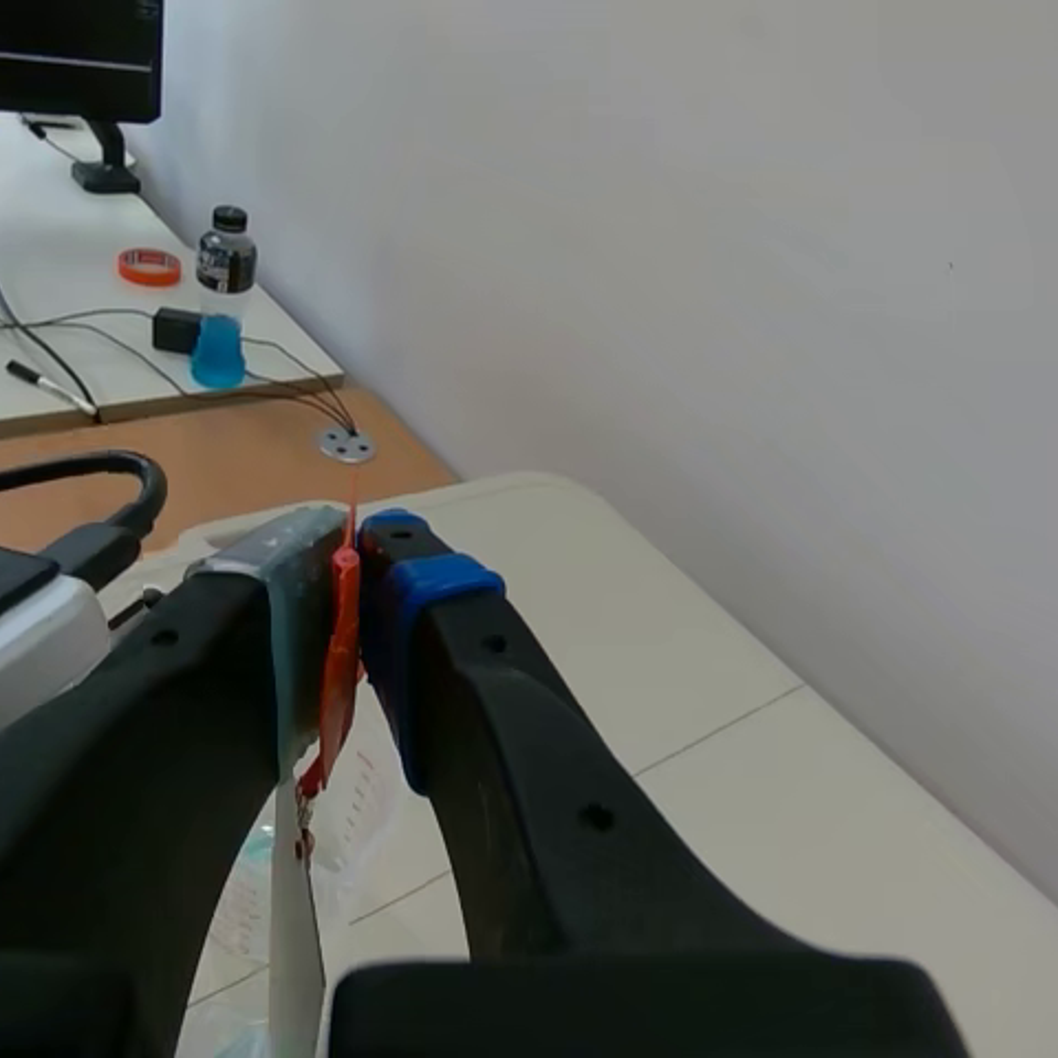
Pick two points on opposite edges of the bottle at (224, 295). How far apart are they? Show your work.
Actual size ≈ 23.5 cm
Opposite edges: (218, 387), (230, 205)
Size in the image = √((230 - 218)² + (387 - 205)²) = 182 px
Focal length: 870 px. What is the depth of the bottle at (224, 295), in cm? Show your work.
Depth = focal length · actual size / size in the image = 870 · 23.5 / 182 = 112.3 cm
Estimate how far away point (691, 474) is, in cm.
81.4
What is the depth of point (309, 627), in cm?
11.5
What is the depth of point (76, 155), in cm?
164.6
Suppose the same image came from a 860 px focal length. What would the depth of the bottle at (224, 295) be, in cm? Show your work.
Depth = focal length · actual size / size in the image = 860 · 23.5 / 182 = 111.0 cm
